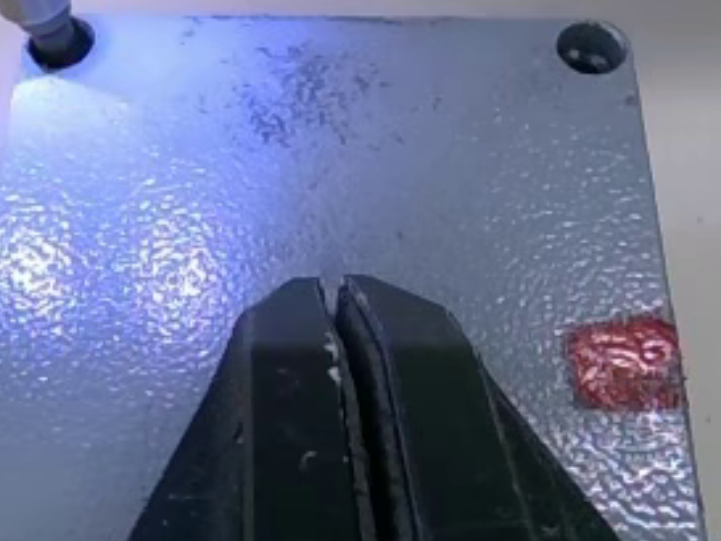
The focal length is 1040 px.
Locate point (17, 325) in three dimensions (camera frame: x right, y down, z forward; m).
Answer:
(-0.035, 0.006, 0.103)

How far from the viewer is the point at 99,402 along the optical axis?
10.0cm

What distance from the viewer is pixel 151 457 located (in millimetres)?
97

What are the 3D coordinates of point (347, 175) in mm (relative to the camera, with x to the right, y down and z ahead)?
(-2, -10, 113)

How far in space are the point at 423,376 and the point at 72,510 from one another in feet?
0.123

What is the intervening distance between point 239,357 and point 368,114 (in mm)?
40

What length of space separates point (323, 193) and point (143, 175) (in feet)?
0.064

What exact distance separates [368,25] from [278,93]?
14 mm

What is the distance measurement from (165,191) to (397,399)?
46 mm

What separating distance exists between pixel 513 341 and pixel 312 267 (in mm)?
21

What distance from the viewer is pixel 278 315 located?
0.092 meters

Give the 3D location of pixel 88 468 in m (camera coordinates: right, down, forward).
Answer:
(-0.026, 0.019, 0.097)

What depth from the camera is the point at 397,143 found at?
0.376 feet

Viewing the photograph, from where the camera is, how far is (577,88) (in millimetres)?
119

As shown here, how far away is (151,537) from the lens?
6.7 centimetres

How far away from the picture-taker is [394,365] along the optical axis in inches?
3.17

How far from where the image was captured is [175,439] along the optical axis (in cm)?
9.8

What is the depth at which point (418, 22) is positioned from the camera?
12.0 centimetres
